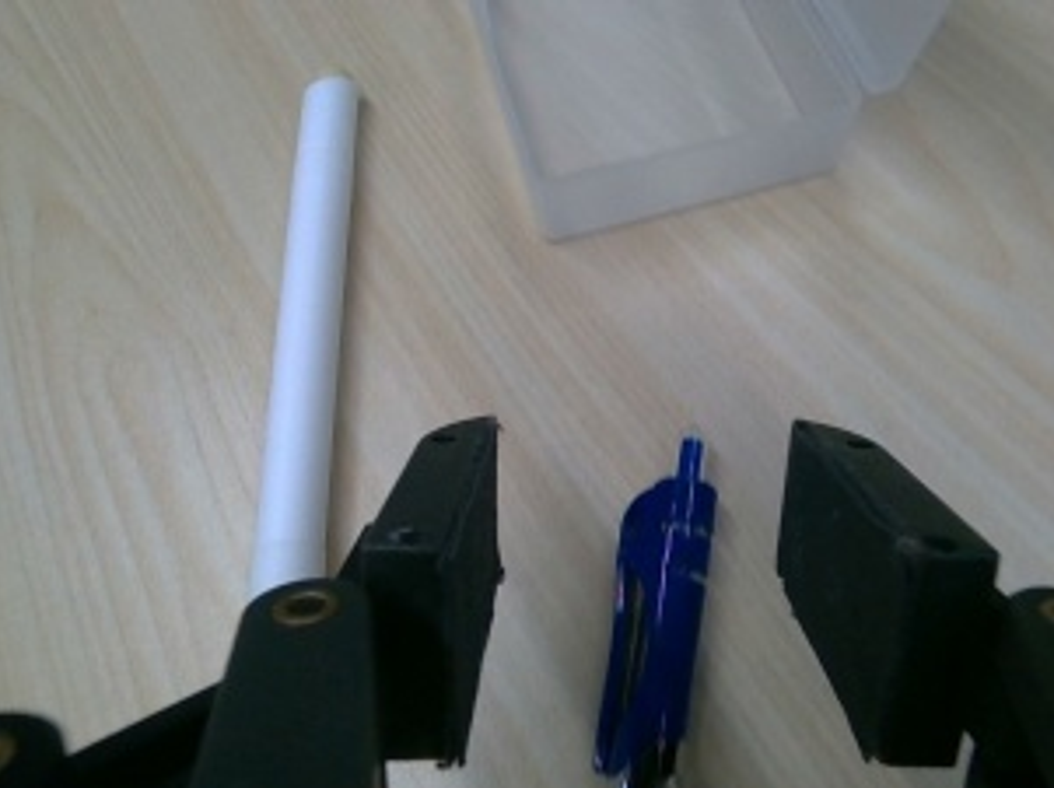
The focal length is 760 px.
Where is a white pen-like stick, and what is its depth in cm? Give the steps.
Location: (313, 295)
Edges: (279, 336), (338, 342)
Size in the image = √((338 − 279)² + (342 − 336)²) = 59 px
Real size ≈ 1.1 cm
Depth = focal length × real size / size in the image = 760 × 1.1 / 59 = 14.2 cm
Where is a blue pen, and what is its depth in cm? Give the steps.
Location: (674, 513)
Edges: (614, 632), (694, 642)
Size in the image = √((694 − 614)² + (642 − 632)²) = 81 px
Real size ≈ 1.3 cm
Depth = focal length × real size / size in the image = 760 × 1.3 / 81 = 12.2 cm
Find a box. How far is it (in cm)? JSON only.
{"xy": [684, 99], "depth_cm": 18.5}
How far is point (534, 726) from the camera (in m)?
0.129
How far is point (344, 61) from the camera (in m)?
0.198
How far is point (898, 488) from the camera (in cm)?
8.1
